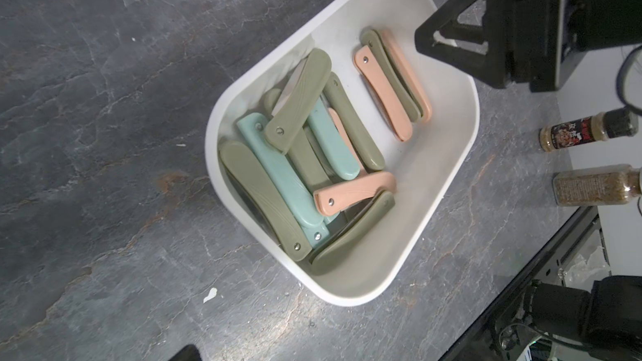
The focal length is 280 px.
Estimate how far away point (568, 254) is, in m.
0.472
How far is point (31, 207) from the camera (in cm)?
16.1
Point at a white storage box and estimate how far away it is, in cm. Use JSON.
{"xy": [387, 2], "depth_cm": 25.1}
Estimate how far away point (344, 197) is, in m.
0.231
